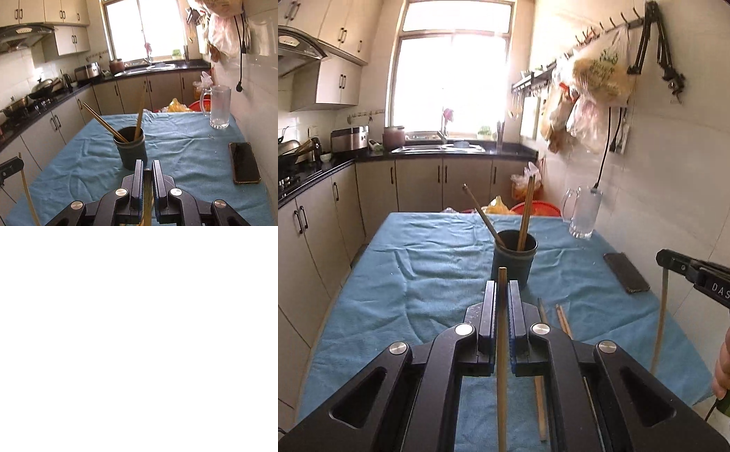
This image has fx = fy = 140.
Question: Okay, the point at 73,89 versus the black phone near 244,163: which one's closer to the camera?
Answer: the black phone near 244,163

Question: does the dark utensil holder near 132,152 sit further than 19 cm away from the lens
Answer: yes

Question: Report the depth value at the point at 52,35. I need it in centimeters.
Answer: roughly 135.8 cm

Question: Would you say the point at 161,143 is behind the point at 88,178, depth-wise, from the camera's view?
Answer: yes

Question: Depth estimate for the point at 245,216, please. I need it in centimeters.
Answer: roughly 16.9 cm

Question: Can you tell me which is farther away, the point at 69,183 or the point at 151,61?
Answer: the point at 151,61

